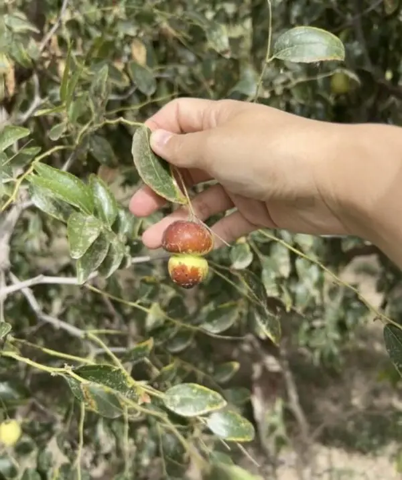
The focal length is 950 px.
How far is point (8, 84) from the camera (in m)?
0.563
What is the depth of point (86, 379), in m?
0.429
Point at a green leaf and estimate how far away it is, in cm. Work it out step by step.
Pixel: (154, 168)
Opposite edges: (134, 134), (182, 204)
Size in pixels = √((182 - 134)² + (204 - 134)²) = 85 px
Actual size ≈ 4.1 cm
Depth = focal length × actual size / size in pixels = 950 × 4.1 / 85 = 45.8 cm
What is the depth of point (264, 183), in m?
0.492
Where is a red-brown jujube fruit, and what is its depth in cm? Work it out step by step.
Pixel: (187, 238)
Opposite edges: (163, 235), (213, 241)
Size in pixels = √((213 - 163)² + (241 - 235)²) = 50 px
Actual size ≈ 2.4 cm
Depth = focal length × actual size / size in pixels = 950 × 2.4 / 50 = 45.6 cm
